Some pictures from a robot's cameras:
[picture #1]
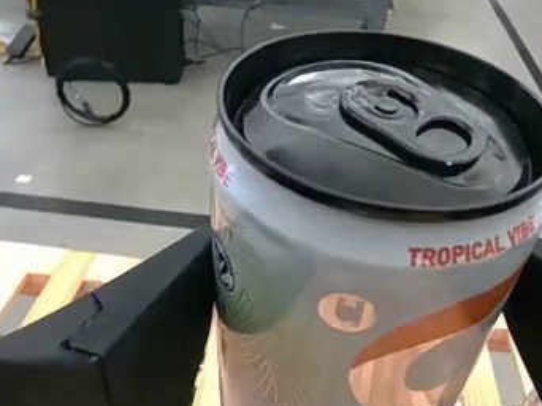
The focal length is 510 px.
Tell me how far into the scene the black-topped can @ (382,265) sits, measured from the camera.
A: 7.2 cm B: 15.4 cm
A
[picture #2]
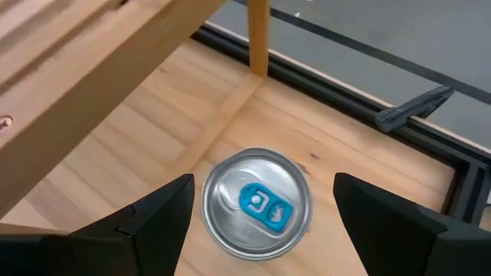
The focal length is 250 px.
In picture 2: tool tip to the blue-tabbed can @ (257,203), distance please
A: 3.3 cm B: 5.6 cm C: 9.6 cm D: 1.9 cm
C
